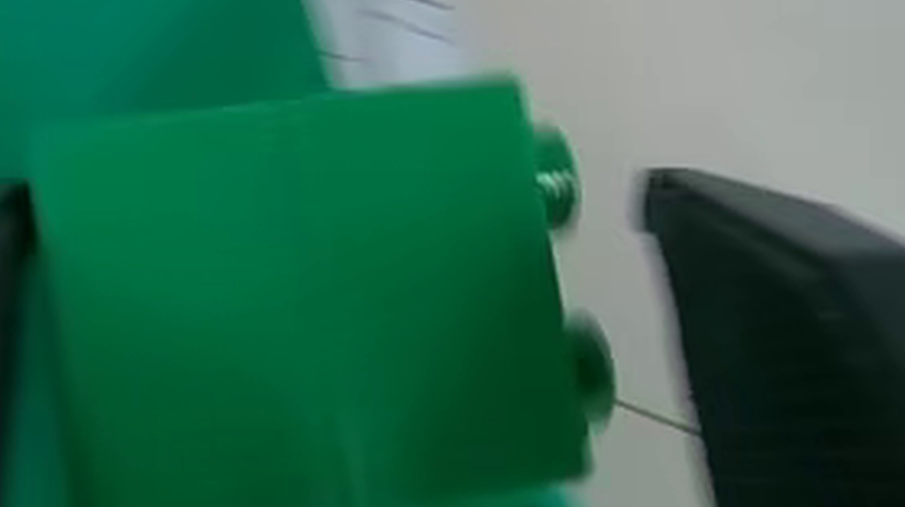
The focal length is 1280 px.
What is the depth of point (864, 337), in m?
0.070
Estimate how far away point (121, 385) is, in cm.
9.2
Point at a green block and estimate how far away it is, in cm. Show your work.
Pixel: (305, 308)
Edges: (60, 341), (553, 275)
Span in pixels = sqrt((553 - 60)^2 + (341 - 275)^2) = 497 px
Real span: about 3.6 cm
Depth = focal length * real span / span in pixels = 1280 * 3.6 / 497 = 9.3 cm
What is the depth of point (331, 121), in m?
0.096
